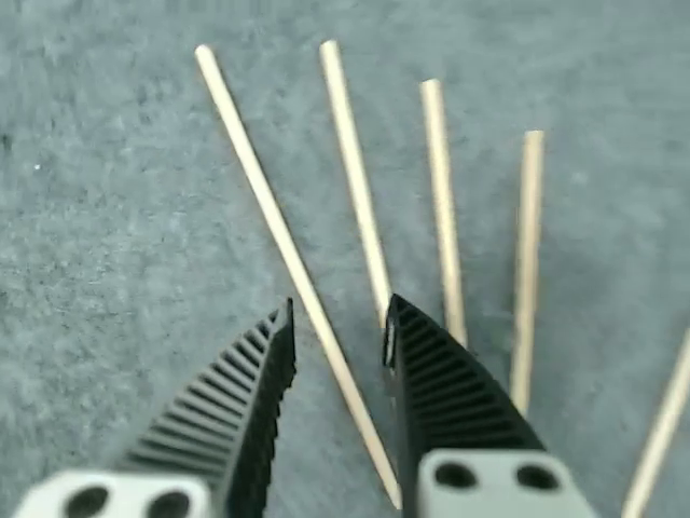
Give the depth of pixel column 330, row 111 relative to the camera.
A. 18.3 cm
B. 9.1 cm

A

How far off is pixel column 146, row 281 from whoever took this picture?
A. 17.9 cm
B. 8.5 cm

A

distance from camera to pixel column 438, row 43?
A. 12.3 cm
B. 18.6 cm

B

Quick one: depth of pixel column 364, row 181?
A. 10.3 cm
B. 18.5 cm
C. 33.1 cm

B

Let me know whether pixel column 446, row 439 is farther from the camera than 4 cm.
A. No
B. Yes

B

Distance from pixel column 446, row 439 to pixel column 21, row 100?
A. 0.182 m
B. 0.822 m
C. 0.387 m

A

